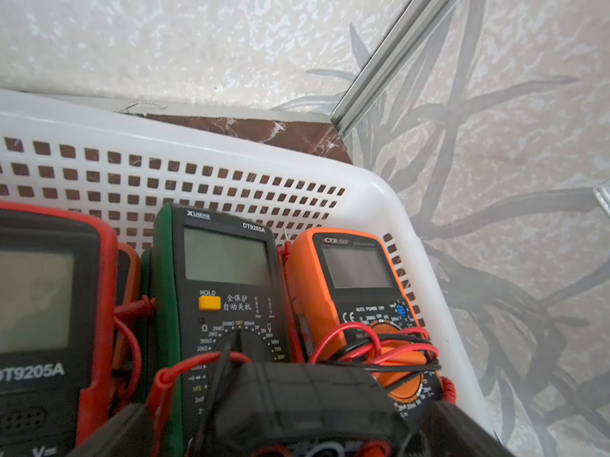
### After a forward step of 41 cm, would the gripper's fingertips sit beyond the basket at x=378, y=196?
yes

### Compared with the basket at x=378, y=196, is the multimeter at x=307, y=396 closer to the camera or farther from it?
closer

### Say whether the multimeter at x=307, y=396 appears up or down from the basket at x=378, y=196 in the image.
down

